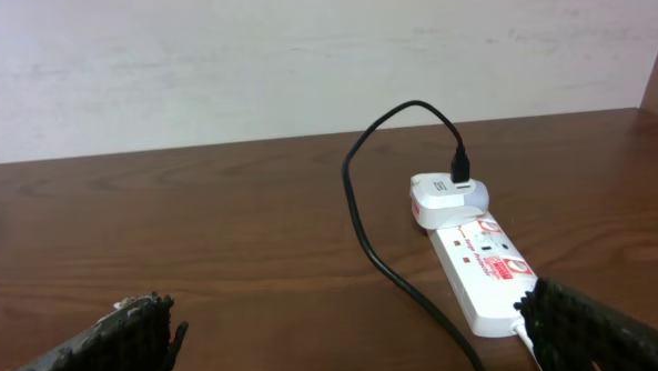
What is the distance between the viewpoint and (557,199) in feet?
1.319

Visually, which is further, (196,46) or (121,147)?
(121,147)

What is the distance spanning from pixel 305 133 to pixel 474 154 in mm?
272

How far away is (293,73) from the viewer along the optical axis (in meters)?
0.563

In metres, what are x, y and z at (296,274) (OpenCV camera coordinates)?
(-0.030, 0.083, 0.336)

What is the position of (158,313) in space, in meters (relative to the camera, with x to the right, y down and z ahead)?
(-0.044, 0.033, 0.094)

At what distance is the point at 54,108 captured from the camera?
575 millimetres

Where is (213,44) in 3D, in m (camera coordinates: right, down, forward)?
(-0.171, -0.208, 0.537)

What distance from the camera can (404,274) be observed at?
32.2cm

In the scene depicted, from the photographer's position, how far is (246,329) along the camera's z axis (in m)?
0.290

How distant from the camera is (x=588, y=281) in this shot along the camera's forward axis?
298 mm

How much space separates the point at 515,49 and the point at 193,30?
488mm

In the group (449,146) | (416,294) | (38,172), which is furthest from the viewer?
(38,172)

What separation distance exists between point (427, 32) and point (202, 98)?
36.3cm

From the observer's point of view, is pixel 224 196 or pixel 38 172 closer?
pixel 224 196

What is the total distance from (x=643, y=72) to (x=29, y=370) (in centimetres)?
79.6

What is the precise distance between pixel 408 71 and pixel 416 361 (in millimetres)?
444

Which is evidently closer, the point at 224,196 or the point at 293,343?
the point at 293,343

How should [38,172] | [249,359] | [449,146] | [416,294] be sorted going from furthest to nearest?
[38,172] → [449,146] → [416,294] → [249,359]

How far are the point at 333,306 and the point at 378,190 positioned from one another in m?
0.184

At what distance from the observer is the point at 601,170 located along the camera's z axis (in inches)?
17.53

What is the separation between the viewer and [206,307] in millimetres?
313

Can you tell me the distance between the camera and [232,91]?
573mm
